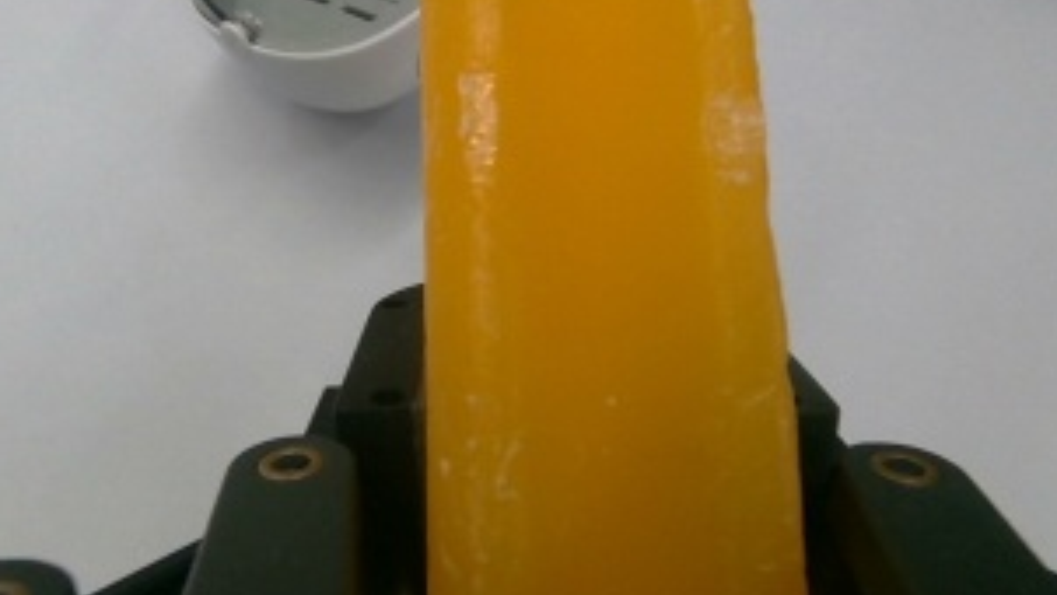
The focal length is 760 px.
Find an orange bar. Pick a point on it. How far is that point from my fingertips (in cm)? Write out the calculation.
Where the fingertips would meet: pixel (538, 334), depth ≈ 10.8 cm
Orange bar: pixel (614, 526), depth ≈ 7.0 cm
Forward = object depth - fingertip depth = 7.0 - 10.8 = -3.8 cm
Right of the fingertips ≈ 0.5 cm
Down from the fingertips ≈ 1.9 cm
Distance = √(forward² + right² + down²) = √((-3.8)² + 0.5² + 1.9²) = 4.3 cm
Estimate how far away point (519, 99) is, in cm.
7.8
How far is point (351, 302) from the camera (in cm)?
23.3
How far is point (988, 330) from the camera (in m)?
0.237
